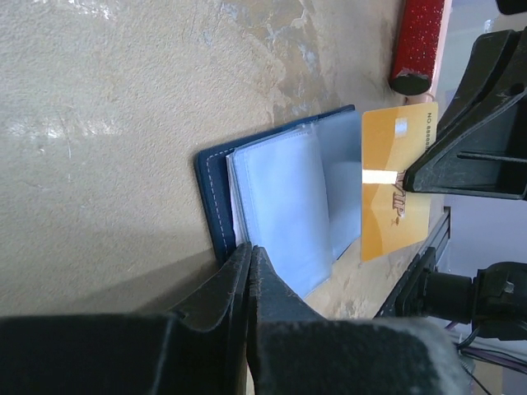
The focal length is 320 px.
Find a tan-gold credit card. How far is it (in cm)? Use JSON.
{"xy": [398, 133], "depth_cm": 16.9}
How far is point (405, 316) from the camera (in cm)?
38.6
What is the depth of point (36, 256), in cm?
8.8
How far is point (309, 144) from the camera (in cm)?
17.9
